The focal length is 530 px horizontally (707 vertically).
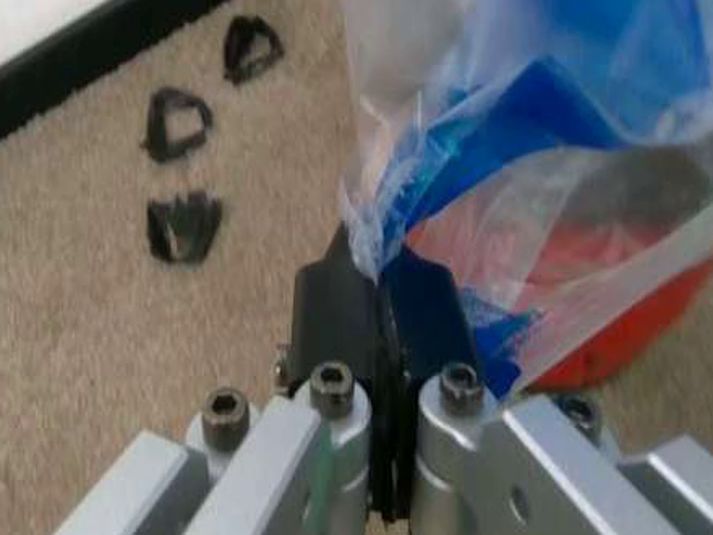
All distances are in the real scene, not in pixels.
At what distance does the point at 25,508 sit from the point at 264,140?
0.874ft

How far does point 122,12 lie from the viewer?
44.9 cm

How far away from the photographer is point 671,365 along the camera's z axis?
33.5 centimetres

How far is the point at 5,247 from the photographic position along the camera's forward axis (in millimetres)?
422

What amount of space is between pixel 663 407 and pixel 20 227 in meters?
0.487

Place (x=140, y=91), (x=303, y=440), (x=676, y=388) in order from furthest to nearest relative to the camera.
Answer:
(x=140, y=91)
(x=676, y=388)
(x=303, y=440)

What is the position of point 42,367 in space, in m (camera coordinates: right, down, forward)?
(-0.236, 0.057, 0.380)

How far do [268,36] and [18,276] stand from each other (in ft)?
0.860

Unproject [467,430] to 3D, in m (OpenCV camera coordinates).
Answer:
(0.018, 0.020, 0.087)

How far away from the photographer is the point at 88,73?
465mm

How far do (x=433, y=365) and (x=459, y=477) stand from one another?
15 mm

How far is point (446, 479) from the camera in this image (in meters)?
0.091

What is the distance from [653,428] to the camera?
0.324 m

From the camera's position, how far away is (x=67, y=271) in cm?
40.7

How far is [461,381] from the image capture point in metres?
0.093

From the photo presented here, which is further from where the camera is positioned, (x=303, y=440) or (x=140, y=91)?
(x=140, y=91)

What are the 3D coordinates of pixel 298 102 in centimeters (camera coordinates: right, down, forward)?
(-4.9, -10.4, 44.4)

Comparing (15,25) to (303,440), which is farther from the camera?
(15,25)

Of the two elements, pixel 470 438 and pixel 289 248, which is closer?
pixel 470 438

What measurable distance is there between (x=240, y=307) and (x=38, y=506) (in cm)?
16.9

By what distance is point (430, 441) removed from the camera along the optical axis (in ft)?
0.294

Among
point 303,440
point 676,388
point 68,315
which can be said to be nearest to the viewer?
point 303,440

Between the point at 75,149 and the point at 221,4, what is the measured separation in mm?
169
